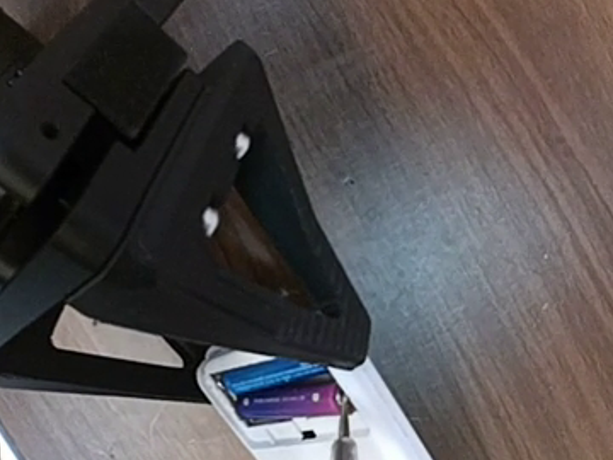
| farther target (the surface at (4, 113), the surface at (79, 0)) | the surface at (79, 0) |
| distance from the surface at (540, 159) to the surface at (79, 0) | 187 millimetres |
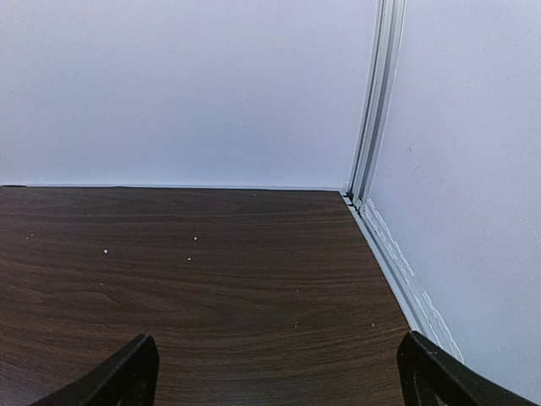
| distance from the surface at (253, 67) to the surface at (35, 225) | 402 millimetres |
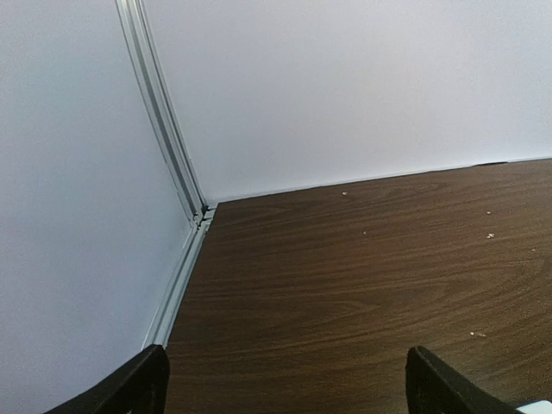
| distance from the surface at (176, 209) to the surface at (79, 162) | 211 millimetres |
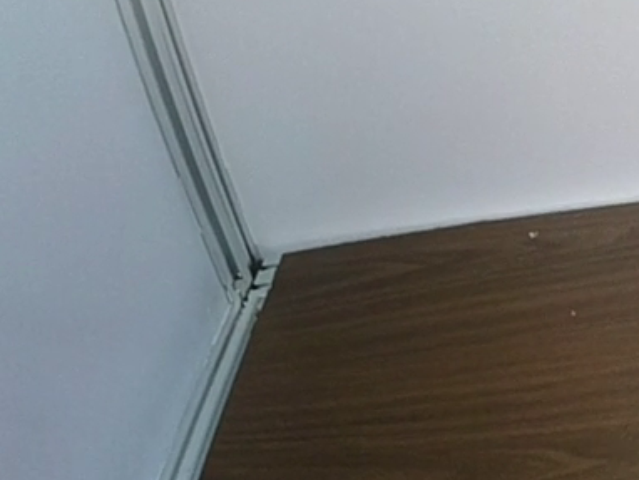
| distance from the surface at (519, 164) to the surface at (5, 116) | 361 millimetres |
